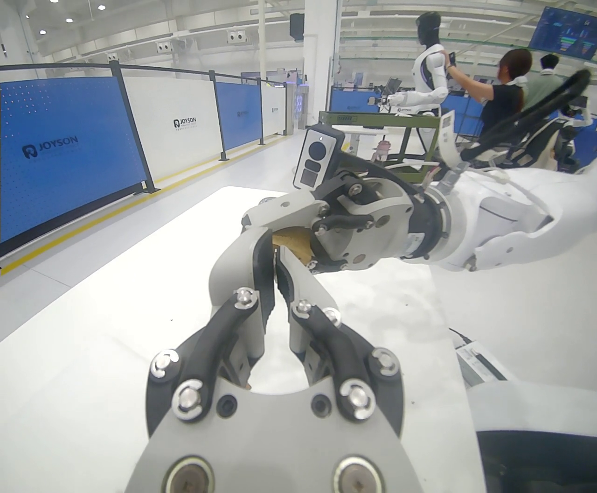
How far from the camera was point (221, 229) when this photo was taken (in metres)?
0.530

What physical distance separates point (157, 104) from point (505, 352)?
326.7 centimetres

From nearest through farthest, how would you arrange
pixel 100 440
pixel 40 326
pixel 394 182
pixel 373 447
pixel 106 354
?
pixel 373 447
pixel 394 182
pixel 100 440
pixel 106 354
pixel 40 326

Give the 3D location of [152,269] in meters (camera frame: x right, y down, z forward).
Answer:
(-0.241, 0.037, 0.408)

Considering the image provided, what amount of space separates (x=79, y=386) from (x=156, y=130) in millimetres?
2714

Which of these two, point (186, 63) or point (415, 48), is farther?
point (186, 63)

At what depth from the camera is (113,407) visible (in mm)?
219

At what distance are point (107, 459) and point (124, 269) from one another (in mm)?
302

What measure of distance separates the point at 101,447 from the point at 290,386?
191 mm

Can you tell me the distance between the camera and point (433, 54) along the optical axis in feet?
5.412

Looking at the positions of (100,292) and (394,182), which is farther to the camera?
(100,292)

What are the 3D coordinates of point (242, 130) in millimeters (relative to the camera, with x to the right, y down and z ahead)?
(-676, -1997, 3718)

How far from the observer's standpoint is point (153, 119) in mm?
2210

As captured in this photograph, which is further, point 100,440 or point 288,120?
point 288,120

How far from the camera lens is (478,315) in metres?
1.089

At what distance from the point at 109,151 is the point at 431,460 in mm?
2570

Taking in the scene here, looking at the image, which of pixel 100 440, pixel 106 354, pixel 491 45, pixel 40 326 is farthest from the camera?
pixel 491 45

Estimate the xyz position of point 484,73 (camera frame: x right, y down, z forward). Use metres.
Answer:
(3.772, -3.261, 3.752)

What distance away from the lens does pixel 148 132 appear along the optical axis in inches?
86.46

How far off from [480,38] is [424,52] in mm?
3767

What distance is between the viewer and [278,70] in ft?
14.646

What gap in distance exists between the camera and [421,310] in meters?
0.334

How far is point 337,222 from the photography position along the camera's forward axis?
0.143 m
